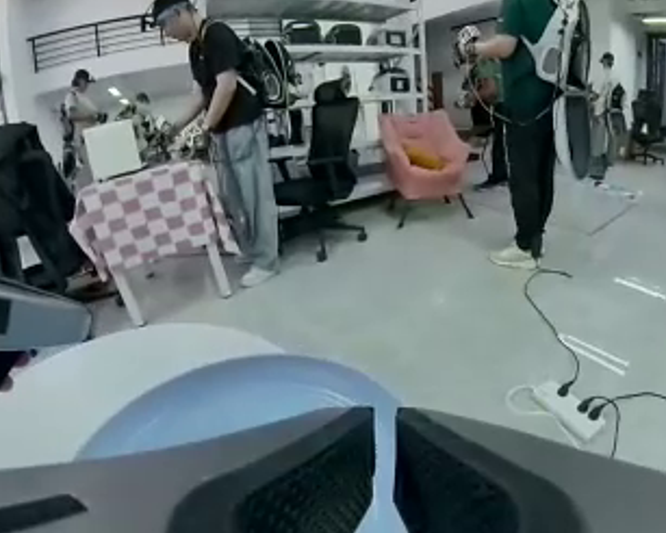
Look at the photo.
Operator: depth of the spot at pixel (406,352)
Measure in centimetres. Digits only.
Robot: 125
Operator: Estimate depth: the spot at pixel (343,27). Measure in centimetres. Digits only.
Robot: 244
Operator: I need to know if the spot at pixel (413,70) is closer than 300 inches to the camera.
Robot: Yes.
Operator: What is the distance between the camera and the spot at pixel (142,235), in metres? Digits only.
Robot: 1.52
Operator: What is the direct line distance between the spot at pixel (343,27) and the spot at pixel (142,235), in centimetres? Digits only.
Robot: 233
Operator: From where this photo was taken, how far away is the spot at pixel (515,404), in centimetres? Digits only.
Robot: 92
